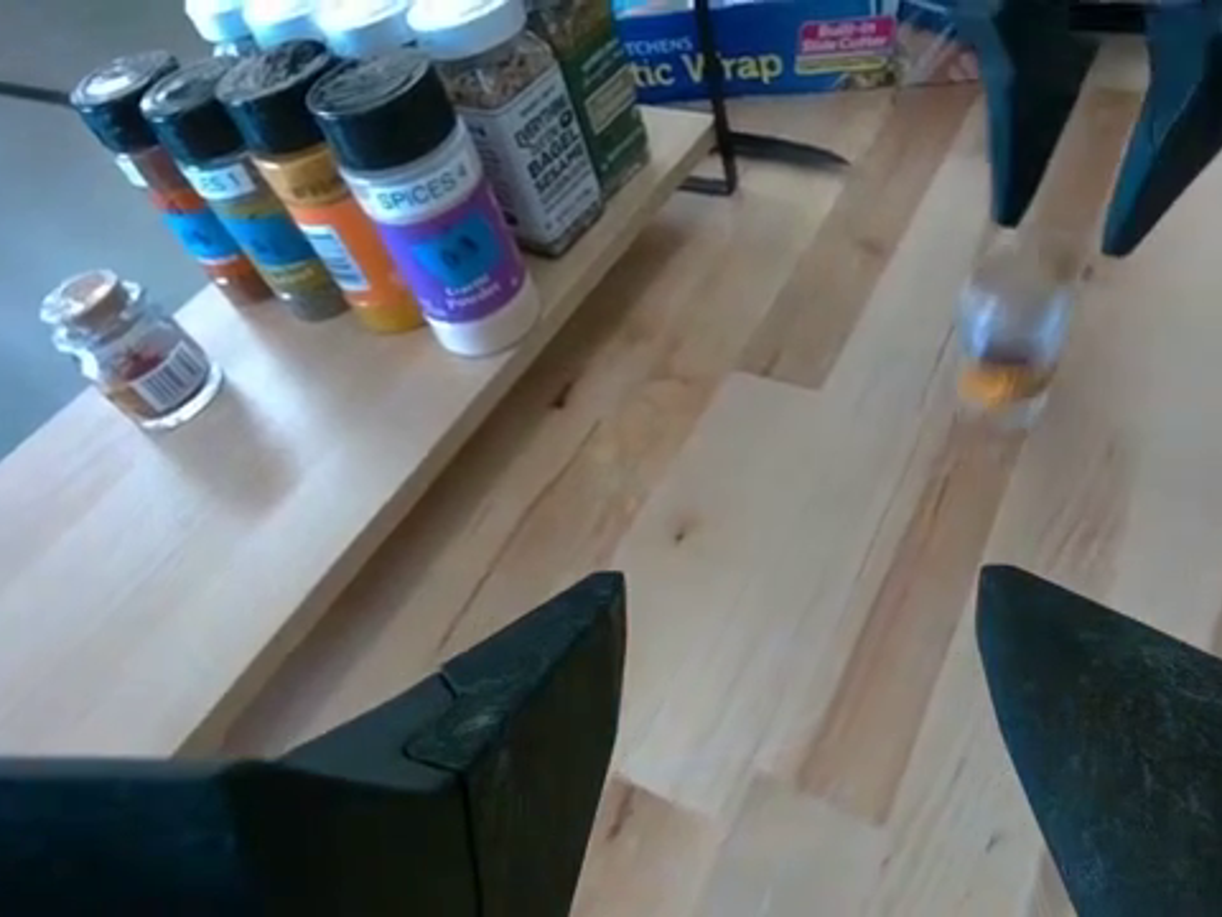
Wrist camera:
Suppose the photo is turned upside down. Does the black cap at (383, 105) end up nearer the top than the purple label at (454, 253)?
No.
Suppose the black cap at (383, 105) gets bumped leftward in the photo. Does that move it toward the centre?
No.
If you slide a sheet of paper down over the printed photo from its top edge, which of the black cap at (383, 105) or the purple label at (454, 253) gets hidden first?
The black cap.
